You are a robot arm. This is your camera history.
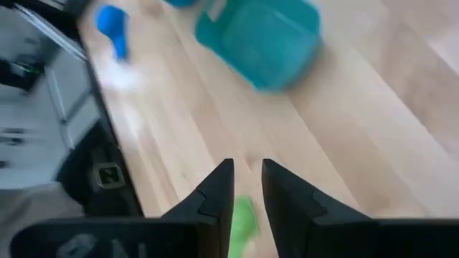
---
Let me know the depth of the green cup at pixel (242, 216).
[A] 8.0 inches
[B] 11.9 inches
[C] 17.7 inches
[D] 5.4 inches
[B]

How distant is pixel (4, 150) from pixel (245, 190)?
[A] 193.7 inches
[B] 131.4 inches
[B]

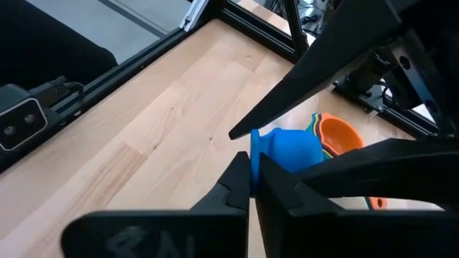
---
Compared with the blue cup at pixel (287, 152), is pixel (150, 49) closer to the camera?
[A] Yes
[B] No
[B]

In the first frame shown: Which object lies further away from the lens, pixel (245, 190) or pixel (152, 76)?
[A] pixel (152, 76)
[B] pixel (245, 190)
[A]

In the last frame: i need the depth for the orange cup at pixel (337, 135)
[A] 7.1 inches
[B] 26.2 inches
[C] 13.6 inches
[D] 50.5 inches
[C]

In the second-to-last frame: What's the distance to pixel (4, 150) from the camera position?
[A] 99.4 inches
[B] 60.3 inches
[A]

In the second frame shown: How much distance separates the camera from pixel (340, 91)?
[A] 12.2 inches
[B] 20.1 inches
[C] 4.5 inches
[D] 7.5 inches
[B]

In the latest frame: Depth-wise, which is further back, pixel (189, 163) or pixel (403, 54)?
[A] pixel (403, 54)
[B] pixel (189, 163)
[B]

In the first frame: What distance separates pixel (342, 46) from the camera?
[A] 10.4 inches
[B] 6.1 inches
[A]

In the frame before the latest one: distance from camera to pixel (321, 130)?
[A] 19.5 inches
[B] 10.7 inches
[B]

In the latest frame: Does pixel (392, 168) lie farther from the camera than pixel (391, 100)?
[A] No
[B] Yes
[A]

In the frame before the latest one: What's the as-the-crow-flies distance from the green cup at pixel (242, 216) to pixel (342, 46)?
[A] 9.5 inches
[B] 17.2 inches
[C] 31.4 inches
[A]

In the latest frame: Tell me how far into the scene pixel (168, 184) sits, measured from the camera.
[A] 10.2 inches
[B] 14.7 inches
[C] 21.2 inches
[A]

